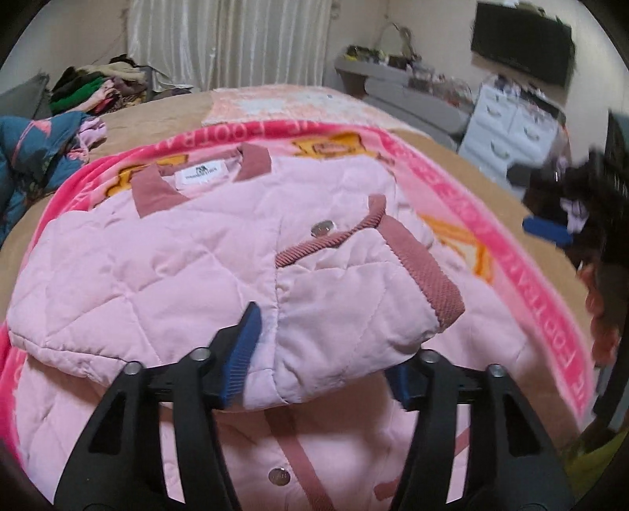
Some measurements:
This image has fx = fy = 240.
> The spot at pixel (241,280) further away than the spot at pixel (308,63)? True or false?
false
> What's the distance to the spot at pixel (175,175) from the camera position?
roughly 34.4 cm
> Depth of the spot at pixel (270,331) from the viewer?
roughly 10.9 cm
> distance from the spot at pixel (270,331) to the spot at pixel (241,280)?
roughly 8.3 cm
